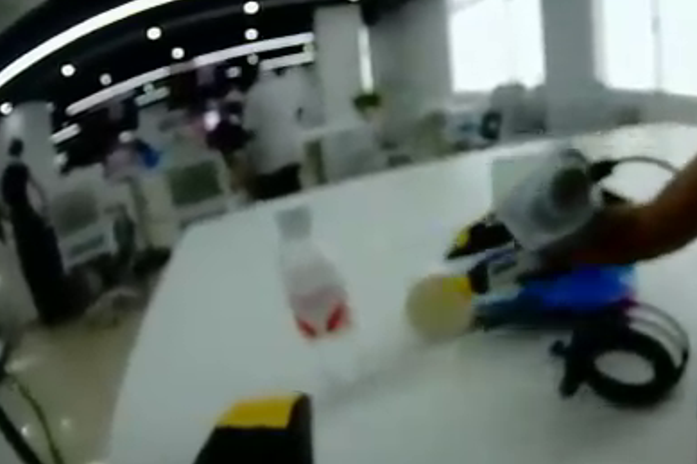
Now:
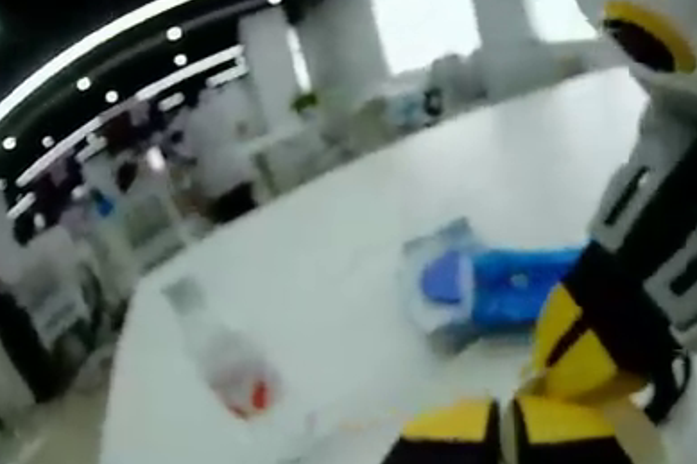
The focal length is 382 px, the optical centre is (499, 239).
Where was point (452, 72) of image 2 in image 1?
[513, 101]
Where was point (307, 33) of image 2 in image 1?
[379, 35]
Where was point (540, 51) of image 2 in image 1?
[602, 95]
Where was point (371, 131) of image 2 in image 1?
[427, 142]
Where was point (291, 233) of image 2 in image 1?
[351, 214]
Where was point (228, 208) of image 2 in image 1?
[273, 188]
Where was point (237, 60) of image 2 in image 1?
[306, 46]
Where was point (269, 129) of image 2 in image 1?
[326, 121]
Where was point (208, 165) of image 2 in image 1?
[265, 140]
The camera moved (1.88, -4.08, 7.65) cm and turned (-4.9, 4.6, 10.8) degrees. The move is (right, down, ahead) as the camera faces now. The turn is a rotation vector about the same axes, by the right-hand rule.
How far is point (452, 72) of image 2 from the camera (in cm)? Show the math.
In image 1: (513, 101)
Lens distortion: too large to triangulate
Depth ~ 237.0 cm
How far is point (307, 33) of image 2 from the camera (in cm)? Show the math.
In image 1: (379, 35)
Lens distortion: too large to triangulate
Depth ~ 513.8 cm
